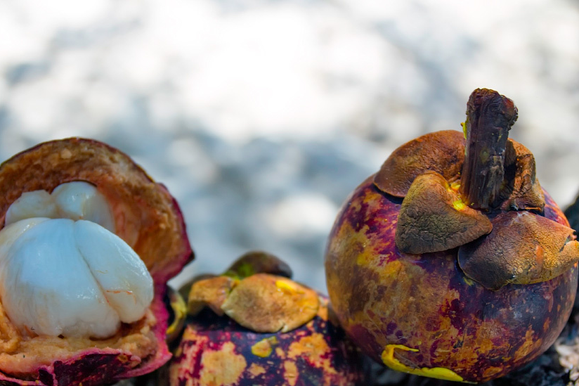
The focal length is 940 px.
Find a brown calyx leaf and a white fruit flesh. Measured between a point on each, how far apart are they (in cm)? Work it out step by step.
Brown calyx leaf: pixel (520, 250), depth: about 22.6 cm
White fruit flesh: pixel (67, 266), depth: about 23.6 cm
Gap across the image: about 11.1 cm
Depth gap = 23.6 - 22.6 = 1.0 cm
Total distance = sqrt(gap across the image^2 + depth gap^2) = sqrt(11.1^2 + 1.0^2) = 11.1 cm
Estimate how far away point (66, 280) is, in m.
0.23
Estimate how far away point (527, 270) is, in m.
0.23
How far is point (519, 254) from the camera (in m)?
0.23
